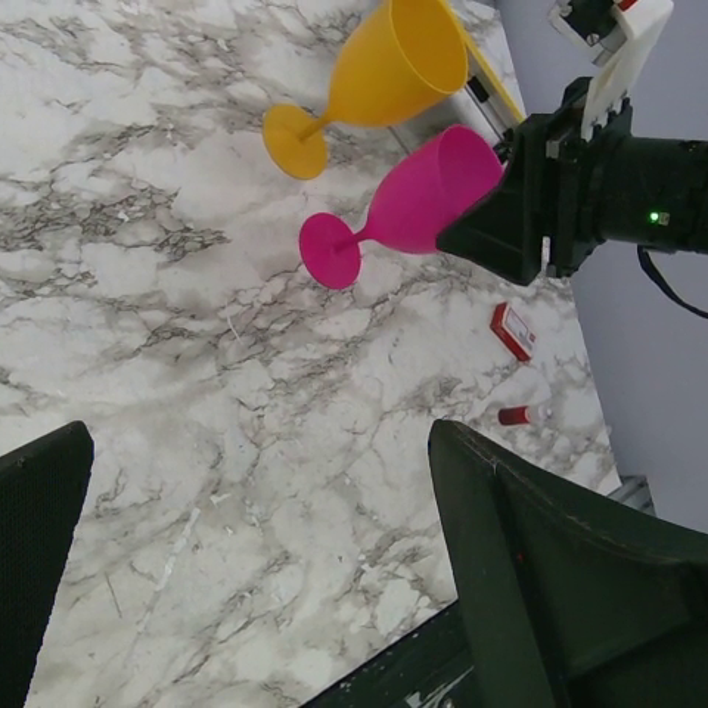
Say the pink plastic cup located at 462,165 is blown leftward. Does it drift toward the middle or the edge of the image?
The middle.

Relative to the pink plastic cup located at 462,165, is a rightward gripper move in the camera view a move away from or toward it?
Toward.

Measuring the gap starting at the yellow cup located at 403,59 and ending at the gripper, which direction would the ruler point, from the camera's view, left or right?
Left.

